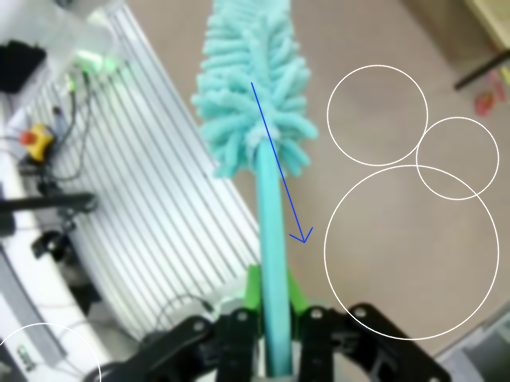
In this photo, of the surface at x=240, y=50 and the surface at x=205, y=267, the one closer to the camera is the surface at x=240, y=50.
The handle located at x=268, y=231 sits 12.8cm from the camera.
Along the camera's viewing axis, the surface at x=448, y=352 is 36.4cm out.
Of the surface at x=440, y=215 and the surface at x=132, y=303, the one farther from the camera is the surface at x=132, y=303.
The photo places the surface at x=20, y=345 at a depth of 75.2cm.
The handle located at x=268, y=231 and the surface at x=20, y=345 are 119.8cm apart.
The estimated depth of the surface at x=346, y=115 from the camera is 39.5cm.
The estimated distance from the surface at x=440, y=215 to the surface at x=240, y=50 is 37.0cm.
